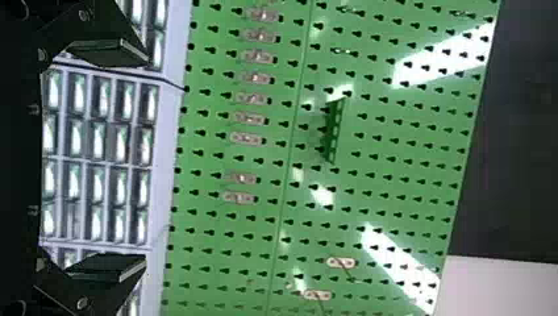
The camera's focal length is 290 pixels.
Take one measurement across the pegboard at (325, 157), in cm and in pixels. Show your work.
Physical size ≈ 77.0 cm
Edge pixels: (179, 143), (462, 170)
Apparent size = sqrt((462 - 179)^2 + (170 - 143)^2) = 284 px
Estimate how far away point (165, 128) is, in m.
0.578
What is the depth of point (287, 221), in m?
0.759
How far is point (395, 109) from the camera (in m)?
0.740
